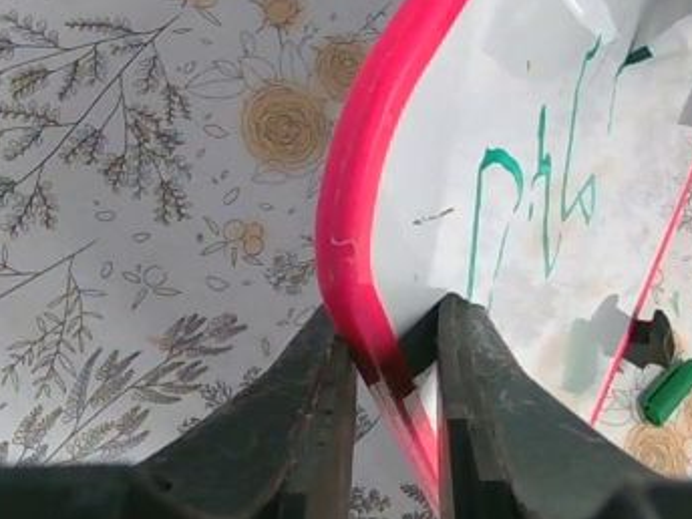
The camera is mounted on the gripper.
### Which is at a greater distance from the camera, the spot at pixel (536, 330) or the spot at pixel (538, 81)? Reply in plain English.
Of the spot at pixel (536, 330) and the spot at pixel (538, 81), the one with the larger depth is the spot at pixel (536, 330).

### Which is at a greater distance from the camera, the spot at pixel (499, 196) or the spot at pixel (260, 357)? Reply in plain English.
Of the spot at pixel (499, 196) and the spot at pixel (260, 357), the one with the larger depth is the spot at pixel (260, 357).

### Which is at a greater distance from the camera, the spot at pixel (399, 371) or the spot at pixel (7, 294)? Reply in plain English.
Of the spot at pixel (399, 371) and the spot at pixel (7, 294), the one with the larger depth is the spot at pixel (7, 294).

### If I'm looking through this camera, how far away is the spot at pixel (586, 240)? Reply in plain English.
Measured from the camera, the spot at pixel (586, 240) is 0.234 metres away.

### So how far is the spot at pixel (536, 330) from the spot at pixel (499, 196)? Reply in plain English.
The vector from the spot at pixel (536, 330) to the spot at pixel (499, 196) has a length of 0.070 metres.

